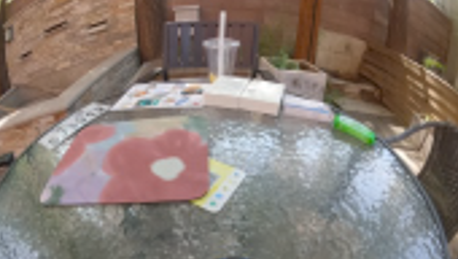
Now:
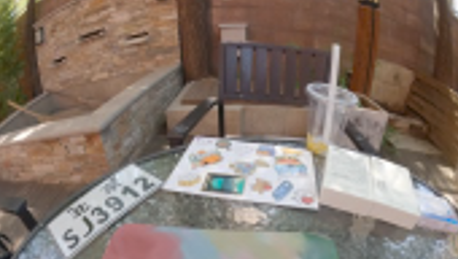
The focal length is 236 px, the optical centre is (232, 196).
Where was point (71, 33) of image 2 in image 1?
[37, 28]
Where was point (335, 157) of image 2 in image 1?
[222, 81]
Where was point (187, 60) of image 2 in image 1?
[143, 43]
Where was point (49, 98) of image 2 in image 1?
[17, 92]
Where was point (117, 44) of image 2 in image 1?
[79, 34]
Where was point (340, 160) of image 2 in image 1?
[225, 82]
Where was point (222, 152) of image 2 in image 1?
[149, 89]
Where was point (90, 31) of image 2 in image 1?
[54, 24]
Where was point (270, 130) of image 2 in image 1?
hidden
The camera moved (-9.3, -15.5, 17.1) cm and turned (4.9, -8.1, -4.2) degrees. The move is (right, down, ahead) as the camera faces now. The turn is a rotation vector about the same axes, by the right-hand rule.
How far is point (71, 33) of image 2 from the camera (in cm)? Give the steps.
Match in image 1: (37, 28)
Lens distortion: too large to triangulate
Estimated depth ≈ 211.6 cm
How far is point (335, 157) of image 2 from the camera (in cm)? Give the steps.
Match in image 1: (222, 81)
Lens distortion: too large to triangulate
Estimated depth ≈ 32.9 cm
